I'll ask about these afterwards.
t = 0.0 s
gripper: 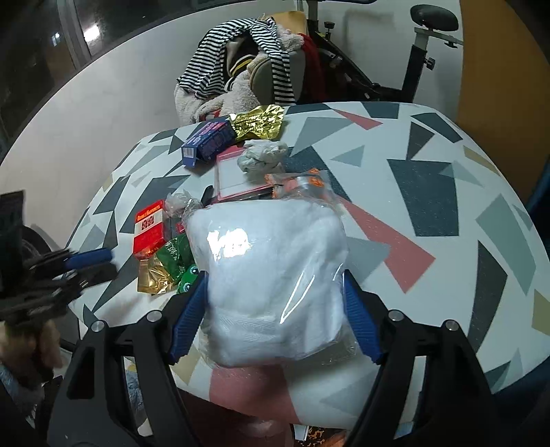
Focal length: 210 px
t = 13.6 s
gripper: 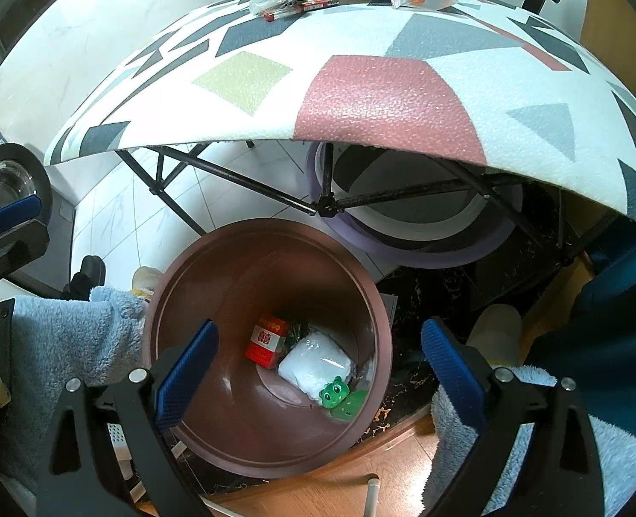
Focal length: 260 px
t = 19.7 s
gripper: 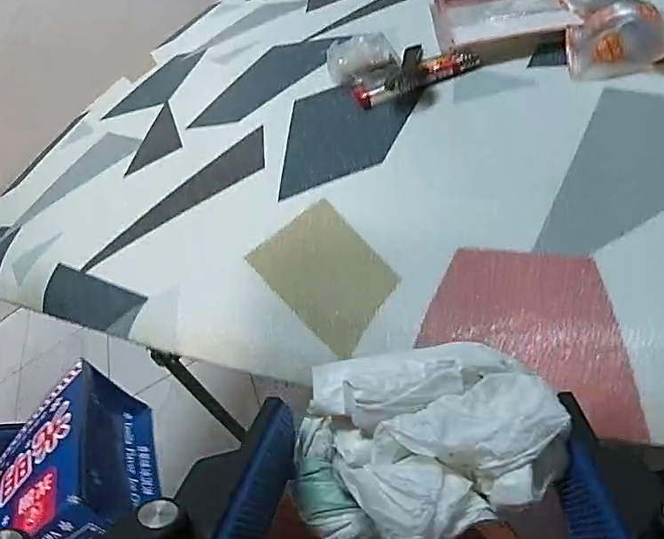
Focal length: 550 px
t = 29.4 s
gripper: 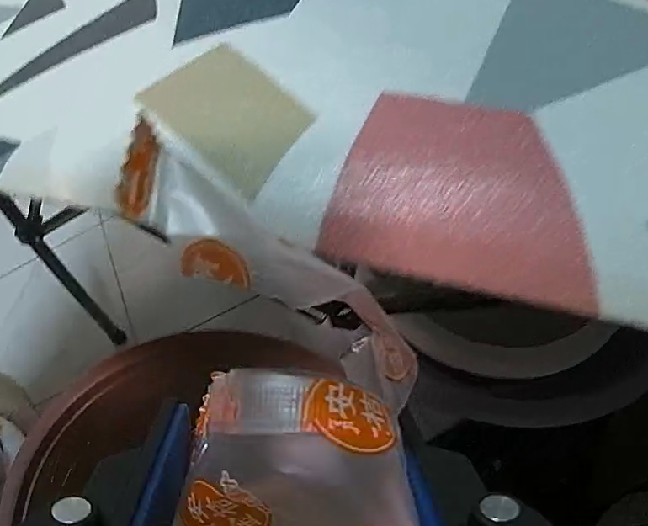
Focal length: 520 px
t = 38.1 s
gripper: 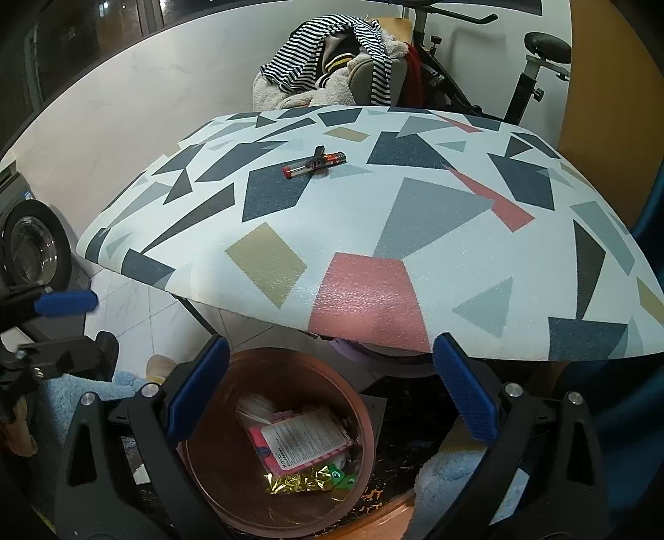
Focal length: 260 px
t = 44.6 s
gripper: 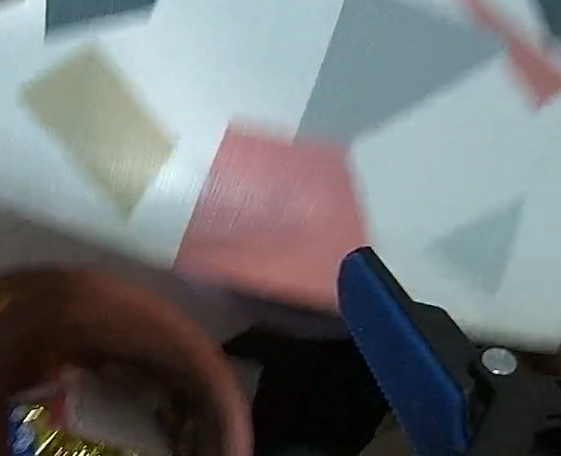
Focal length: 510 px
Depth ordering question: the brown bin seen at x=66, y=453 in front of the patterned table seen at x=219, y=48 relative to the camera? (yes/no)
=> no
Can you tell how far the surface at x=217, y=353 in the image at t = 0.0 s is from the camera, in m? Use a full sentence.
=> Looking through the camera, the surface at x=217, y=353 in the image at t = 0.0 s is about 0.091 m away.
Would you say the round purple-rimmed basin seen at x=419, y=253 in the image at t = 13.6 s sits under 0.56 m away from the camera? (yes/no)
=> yes
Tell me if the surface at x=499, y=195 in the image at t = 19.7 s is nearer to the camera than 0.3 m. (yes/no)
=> yes
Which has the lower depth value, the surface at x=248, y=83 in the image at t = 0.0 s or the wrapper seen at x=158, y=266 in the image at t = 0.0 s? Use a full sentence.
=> Looking at the surface at x=248, y=83 in the image at t = 0.0 s and the wrapper seen at x=158, y=266 in the image at t = 0.0 s, what sits nearer the lens is the wrapper seen at x=158, y=266 in the image at t = 0.0 s.
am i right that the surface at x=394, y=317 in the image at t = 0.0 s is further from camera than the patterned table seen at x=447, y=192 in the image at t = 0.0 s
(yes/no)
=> no
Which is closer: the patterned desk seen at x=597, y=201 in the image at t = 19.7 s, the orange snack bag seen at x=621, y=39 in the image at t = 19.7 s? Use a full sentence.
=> Between the patterned desk seen at x=597, y=201 in the image at t = 19.7 s and the orange snack bag seen at x=621, y=39 in the image at t = 19.7 s, the one closer to the camera is the patterned desk.
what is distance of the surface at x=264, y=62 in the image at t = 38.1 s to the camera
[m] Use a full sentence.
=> The surface at x=264, y=62 in the image at t = 38.1 s has a depth from the camera of 0.905 m.
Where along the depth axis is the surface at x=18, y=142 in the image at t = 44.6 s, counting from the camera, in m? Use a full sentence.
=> From the lens, the surface at x=18, y=142 in the image at t = 44.6 s is about 0.210 m away.
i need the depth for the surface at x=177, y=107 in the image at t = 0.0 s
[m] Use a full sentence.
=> Seen from the camera, the surface at x=177, y=107 in the image at t = 0.0 s lies at a depth of 0.866 m.
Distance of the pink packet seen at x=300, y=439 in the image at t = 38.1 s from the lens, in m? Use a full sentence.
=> The distance between the lens and the pink packet seen at x=300, y=439 in the image at t = 38.1 s is 0.359 m.
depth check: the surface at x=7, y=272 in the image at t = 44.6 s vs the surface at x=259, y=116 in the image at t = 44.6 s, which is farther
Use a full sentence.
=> Of the surface at x=7, y=272 in the image at t = 44.6 s and the surface at x=259, y=116 in the image at t = 44.6 s, the more remote from the camera is the surface at x=7, y=272 in the image at t = 44.6 s.
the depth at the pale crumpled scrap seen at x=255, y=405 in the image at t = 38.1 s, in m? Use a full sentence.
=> The distance from the camera to the pale crumpled scrap seen at x=255, y=405 in the image at t = 38.1 s comes out to 0.406 m.
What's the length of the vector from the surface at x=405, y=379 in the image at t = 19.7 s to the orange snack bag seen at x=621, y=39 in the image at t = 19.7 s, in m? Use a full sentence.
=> The segment joining the surface at x=405, y=379 in the image at t = 19.7 s and the orange snack bag seen at x=621, y=39 in the image at t = 19.7 s has a length of 0.261 m.
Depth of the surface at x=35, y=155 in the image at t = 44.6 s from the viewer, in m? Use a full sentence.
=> The surface at x=35, y=155 in the image at t = 44.6 s has a depth from the camera of 0.208 m.
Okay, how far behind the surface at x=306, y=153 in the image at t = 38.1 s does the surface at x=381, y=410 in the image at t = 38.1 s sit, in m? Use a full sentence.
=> How much farther the surface at x=381, y=410 in the image at t = 38.1 s is than the surface at x=306, y=153 in the image at t = 38.1 s from the camera: 0.107 m.
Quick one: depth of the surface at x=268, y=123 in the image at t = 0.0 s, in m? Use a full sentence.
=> Measured from the camera, the surface at x=268, y=123 in the image at t = 0.0 s is 0.383 m away.
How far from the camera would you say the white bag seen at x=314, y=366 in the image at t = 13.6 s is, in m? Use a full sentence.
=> The white bag seen at x=314, y=366 in the image at t = 13.6 s has a depth from the camera of 0.395 m.
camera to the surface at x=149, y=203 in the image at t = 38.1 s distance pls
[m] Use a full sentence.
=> The image puts the surface at x=149, y=203 in the image at t = 38.1 s at a depth of 0.340 m.
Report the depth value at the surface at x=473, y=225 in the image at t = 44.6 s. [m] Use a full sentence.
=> The distance from the camera to the surface at x=473, y=225 in the image at t = 44.6 s is 0.223 m.
